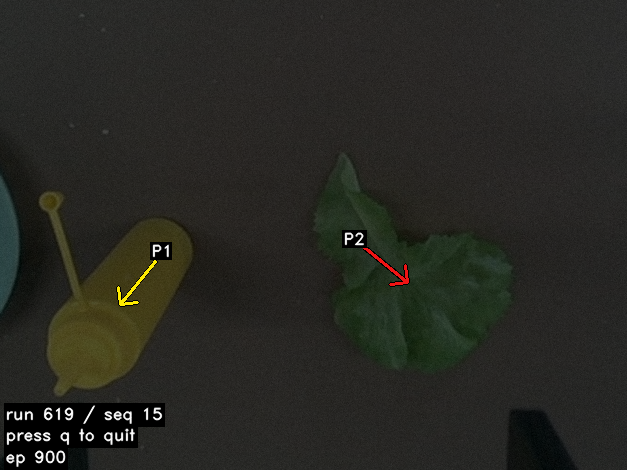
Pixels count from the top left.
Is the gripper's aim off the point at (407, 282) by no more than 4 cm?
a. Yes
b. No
b. No

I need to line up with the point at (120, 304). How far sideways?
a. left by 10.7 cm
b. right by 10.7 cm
a. left by 10.7 cm

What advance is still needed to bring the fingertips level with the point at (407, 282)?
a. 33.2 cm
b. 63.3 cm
a. 33.2 cm

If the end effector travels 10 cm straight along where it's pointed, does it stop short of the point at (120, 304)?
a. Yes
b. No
a. Yes

